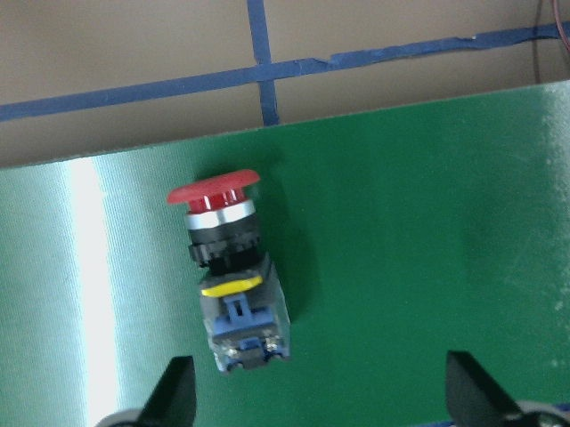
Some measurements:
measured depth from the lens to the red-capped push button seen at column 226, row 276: 17.1 centimetres.
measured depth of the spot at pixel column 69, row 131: 25.7 centimetres.
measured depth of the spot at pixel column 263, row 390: 19.9 centimetres.
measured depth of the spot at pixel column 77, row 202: 19.3 centimetres.
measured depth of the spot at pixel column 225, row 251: 17.1 centimetres.
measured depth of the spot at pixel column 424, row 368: 19.8 centimetres.
